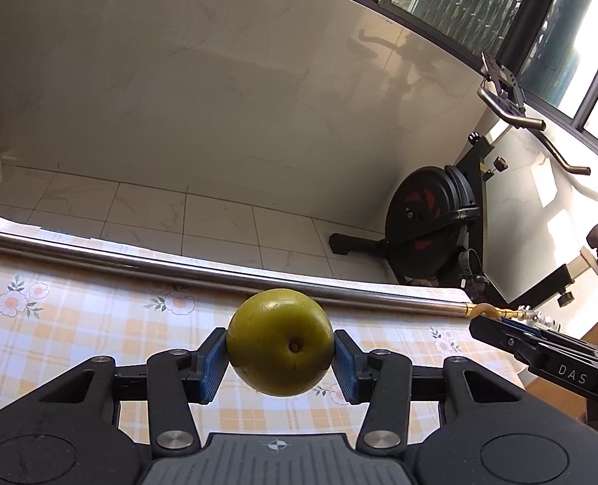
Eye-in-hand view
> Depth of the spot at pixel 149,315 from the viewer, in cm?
38
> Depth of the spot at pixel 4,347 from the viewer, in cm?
26
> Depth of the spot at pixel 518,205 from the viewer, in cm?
125
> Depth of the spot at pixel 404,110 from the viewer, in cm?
140
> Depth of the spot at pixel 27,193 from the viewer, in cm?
106
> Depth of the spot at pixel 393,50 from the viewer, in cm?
122
